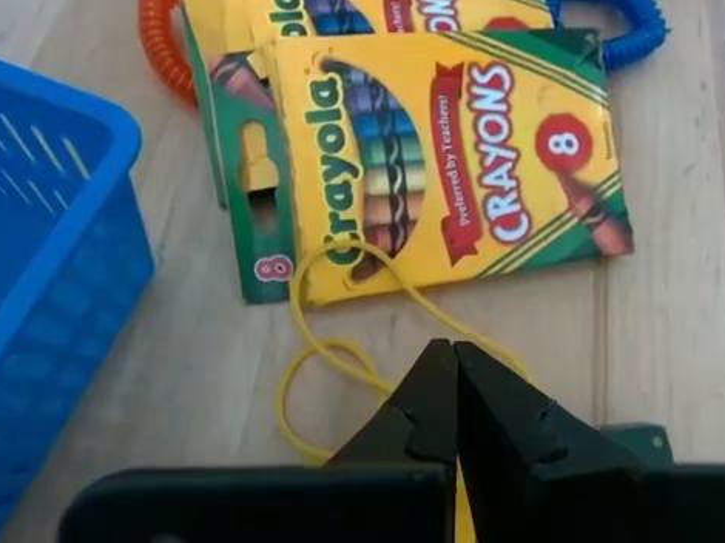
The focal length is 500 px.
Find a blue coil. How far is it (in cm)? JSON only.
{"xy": [630, 48], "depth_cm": 17.8}
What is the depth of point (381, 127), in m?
0.135
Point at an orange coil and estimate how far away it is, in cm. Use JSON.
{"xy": [153, 39], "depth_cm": 15.4}
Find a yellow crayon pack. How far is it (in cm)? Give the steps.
Position in the image: (455, 159)
Edge pixels: (291, 171), (610, 122)
Size in the image = √((610 − 291)² + (171 − 122)²) = 323 px
Real size ≈ 9.4 cm
Distance = focal length × real size / size in the image = 500 × 9.4 / 323 = 14.6 cm
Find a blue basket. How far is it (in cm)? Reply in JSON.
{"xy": [13, 151], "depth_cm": 11.5}
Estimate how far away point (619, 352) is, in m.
0.146
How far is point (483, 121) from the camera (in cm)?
13.9
